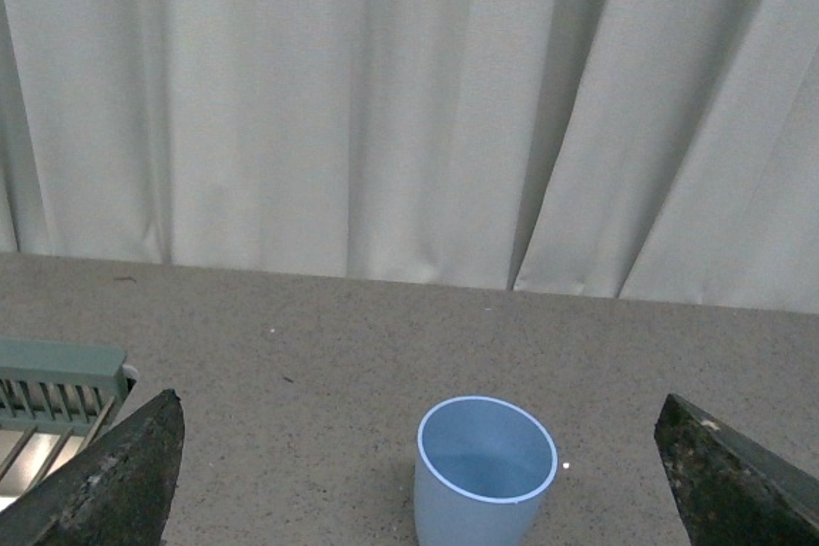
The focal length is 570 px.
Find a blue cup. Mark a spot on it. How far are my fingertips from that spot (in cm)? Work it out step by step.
Where the fingertips would meet: pixel (413, 426), depth ~ 10.2 cm
Blue cup: pixel (485, 469), depth ~ 37.8 cm
Forward = object depth - fingertip depth = 37.8 - 10.2 = 27.6 cm
Right of the fingertips ~ 7.3 cm
Down from the fingertips ~ 8.7 cm
Total distance = sqrt(forward**2 + right**2 + down**2) = sqrt(27.6**2 + 7.3**2 + 8.7**2) = 29.8 cm
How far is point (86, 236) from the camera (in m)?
0.65
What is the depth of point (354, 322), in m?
0.60
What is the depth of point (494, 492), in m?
0.38
